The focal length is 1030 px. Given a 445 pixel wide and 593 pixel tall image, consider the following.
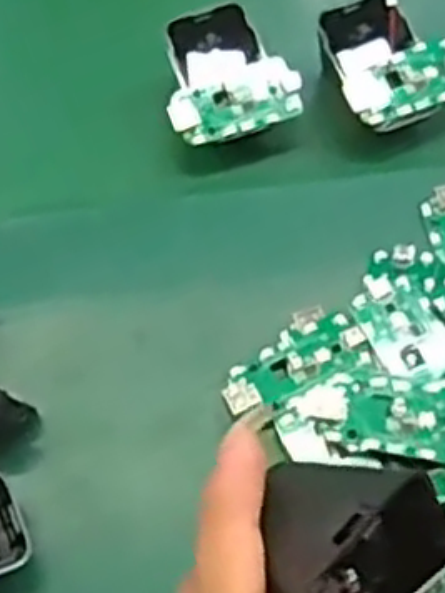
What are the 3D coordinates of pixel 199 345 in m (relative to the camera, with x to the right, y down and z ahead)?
(-0.011, 0.022, 0.462)

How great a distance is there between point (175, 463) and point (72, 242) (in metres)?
0.117

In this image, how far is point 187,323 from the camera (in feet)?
1.534

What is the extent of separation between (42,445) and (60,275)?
0.080 metres

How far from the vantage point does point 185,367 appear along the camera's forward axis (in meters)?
0.457

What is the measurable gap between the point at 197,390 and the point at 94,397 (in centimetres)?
4.6

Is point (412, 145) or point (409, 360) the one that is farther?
point (412, 145)

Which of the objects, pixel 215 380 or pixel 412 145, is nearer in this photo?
pixel 215 380

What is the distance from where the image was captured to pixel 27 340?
1.538ft

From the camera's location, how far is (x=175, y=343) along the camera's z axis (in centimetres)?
46.2

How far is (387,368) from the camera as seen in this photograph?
441 mm

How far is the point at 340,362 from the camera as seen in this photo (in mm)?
446

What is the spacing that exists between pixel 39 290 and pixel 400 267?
16.6 centimetres

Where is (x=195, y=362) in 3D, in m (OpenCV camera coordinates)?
(-0.012, 0.029, 0.458)

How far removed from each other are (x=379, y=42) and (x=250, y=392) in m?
0.198

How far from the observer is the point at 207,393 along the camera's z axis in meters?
0.449

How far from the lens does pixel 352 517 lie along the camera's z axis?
8.58 inches

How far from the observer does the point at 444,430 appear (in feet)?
1.385

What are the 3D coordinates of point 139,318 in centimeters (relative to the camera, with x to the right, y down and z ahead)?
(-3.8, 1.0, 46.8)
